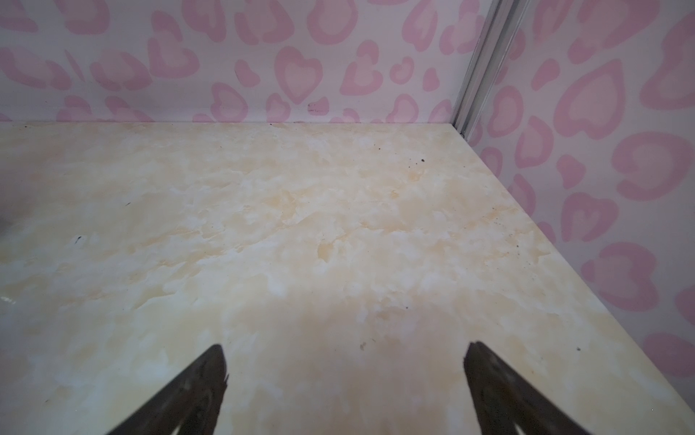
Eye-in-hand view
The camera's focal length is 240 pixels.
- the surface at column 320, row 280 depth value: 8.2 in.
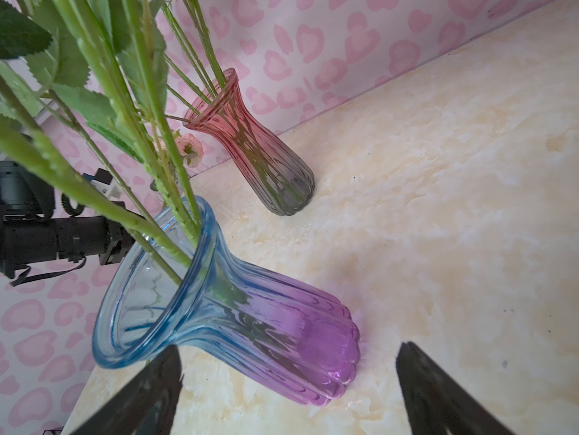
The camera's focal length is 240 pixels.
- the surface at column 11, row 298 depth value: 22.0 in.
